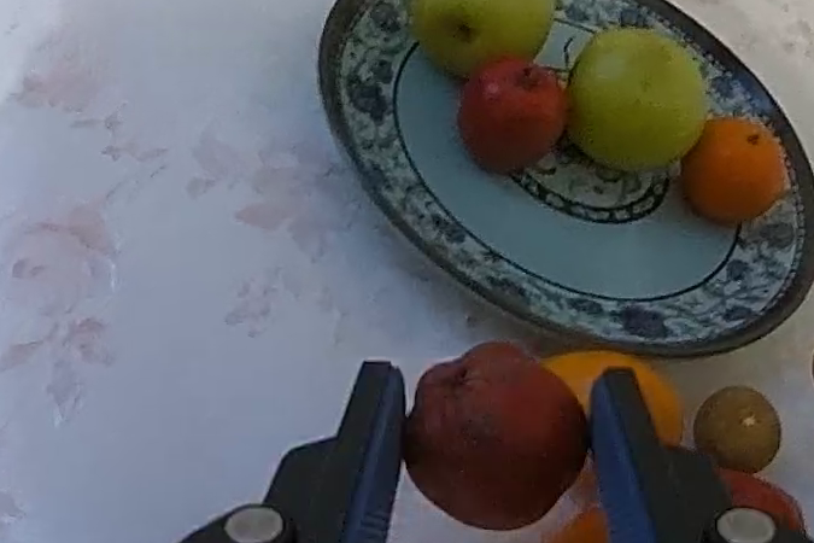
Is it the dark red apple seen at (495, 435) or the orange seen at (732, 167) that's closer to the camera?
The dark red apple is closer.
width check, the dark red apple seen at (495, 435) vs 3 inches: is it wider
no
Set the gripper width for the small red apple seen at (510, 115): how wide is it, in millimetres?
31 millimetres
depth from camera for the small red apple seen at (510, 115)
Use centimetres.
20.4 centimetres from the camera.
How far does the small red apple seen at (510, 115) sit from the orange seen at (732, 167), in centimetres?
I get 7.4 centimetres.
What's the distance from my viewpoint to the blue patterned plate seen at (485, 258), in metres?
It's 0.195 metres away.
